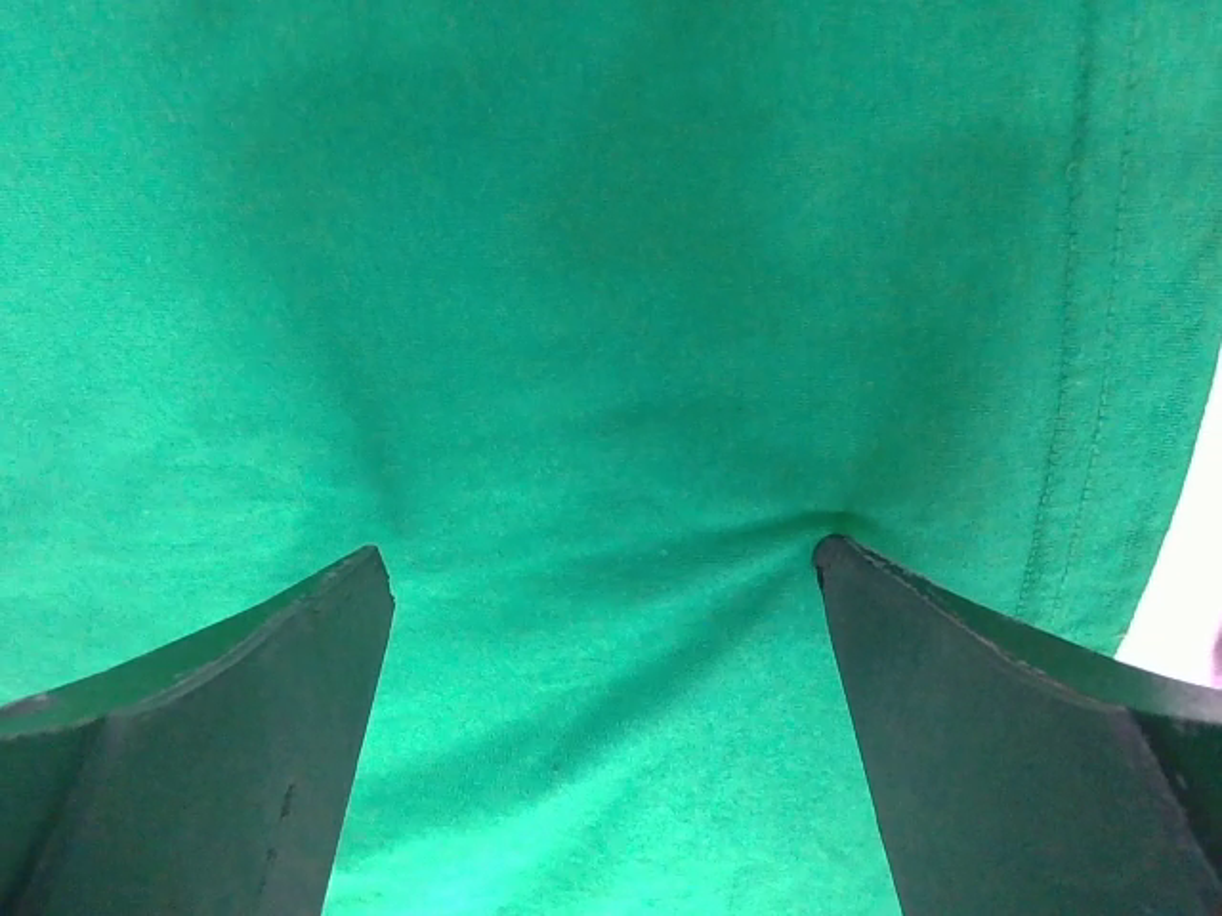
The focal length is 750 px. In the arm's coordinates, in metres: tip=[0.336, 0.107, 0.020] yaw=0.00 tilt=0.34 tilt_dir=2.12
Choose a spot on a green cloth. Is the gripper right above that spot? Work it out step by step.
Green cloth: pixel (583, 304)
Spot straight below the gripper: (611, 546)
Gap right in the picture ≈ -0.007 m
Gap up in the picture ≈ 0.049 m
Picture right, in the arm's axes = (cos(yaw), sin(yaw)) = (cos(0.00), sin(0.00)) = (1.000, 0.000)
Picture up, in the arm's axes = (-sin(yaw), cos(yaw)) = (0.000, 1.000)
Move = gap right * picture right + gap up * picture up = -0.007 * (1.000, 0.000) + 0.049 * (0.000, 1.000) = (-0.007, 0.049) m
Target = tip + move = (0.336, 0.107) + (-0.007, 0.049) = (0.329, 0.156) m
Distance to move = sqrt((-0.007)^2 + 0.049^2) = 0.049 m
Lined up (within 0.02 m)? 0.049 >= 0.02, so no
